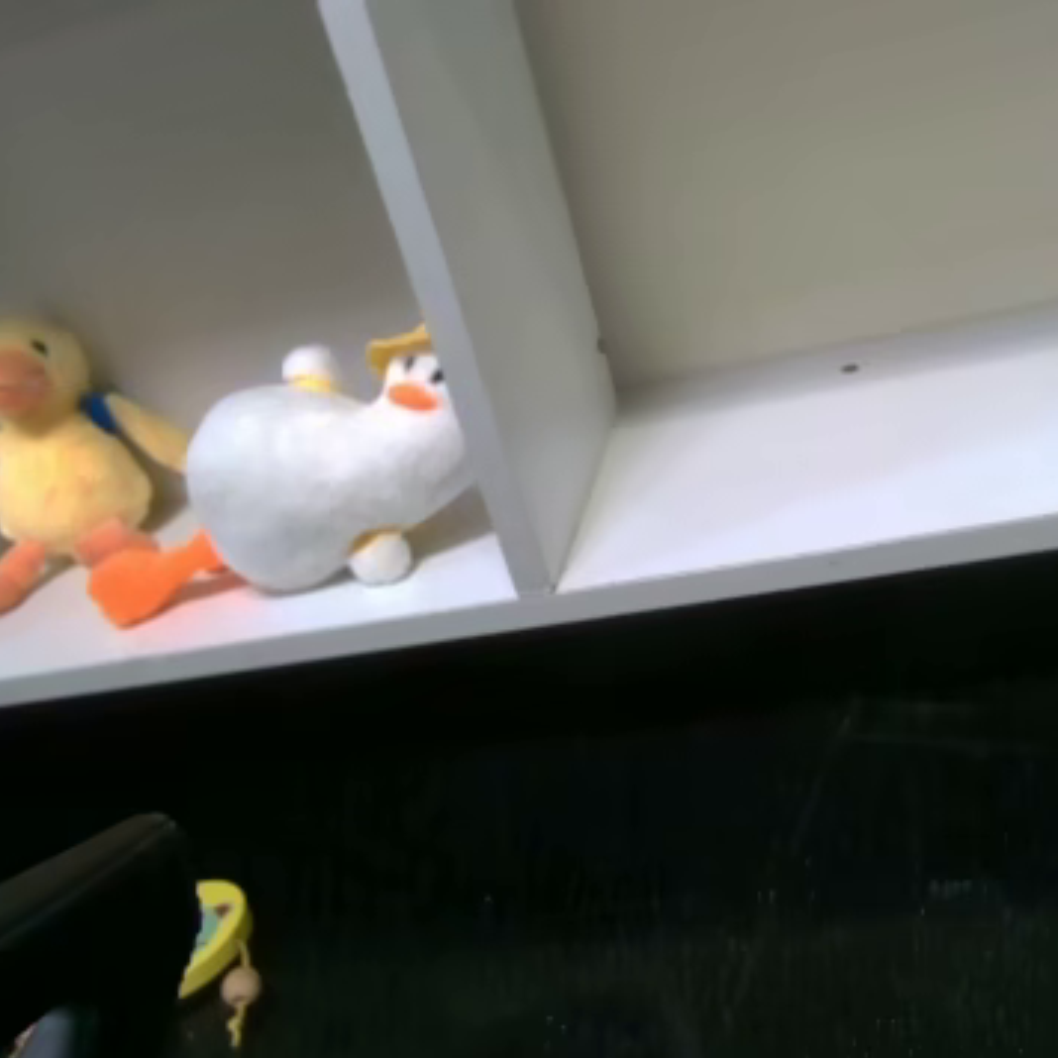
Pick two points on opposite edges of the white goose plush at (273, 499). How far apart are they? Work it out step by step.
Physical size ≈ 7.6 cm
Endpoints: (254, 387), (289, 589)
Size in the image = √((289 - 254)² + (589 - 387)²) = 205 px
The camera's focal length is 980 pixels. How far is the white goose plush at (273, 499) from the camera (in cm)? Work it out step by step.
Distance = focal length × physical size / size in the image = 980 × 7.6 / 205 = 36.3 cm
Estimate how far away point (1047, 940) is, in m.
0.268
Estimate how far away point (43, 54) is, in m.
0.398
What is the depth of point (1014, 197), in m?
0.451
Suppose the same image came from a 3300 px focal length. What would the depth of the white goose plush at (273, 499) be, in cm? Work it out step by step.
Distance = focal length × physical size / size in the image = 3300 × 7.6 / 205 = 122.3 cm
